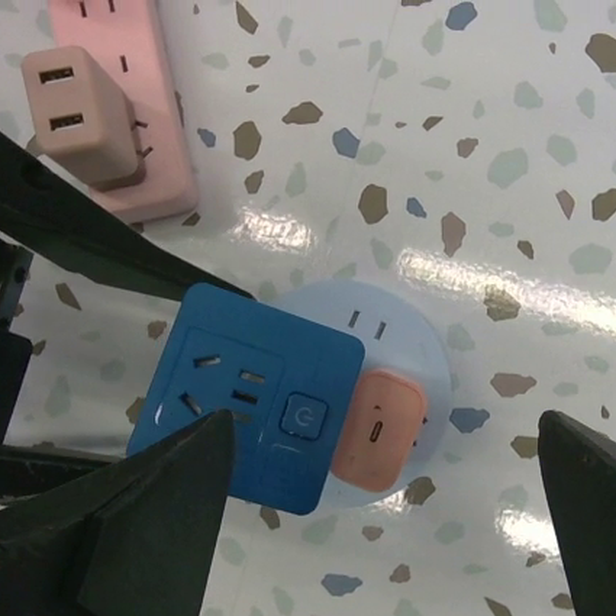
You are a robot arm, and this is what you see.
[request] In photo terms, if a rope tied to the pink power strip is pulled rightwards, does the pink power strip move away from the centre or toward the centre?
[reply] toward the centre
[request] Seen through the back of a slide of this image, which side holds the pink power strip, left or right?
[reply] right
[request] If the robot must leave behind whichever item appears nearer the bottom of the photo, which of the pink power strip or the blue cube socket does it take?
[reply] the pink power strip
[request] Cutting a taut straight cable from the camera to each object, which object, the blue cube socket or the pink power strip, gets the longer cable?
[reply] the pink power strip
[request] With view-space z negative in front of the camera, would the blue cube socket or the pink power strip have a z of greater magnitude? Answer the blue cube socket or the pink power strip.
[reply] the pink power strip
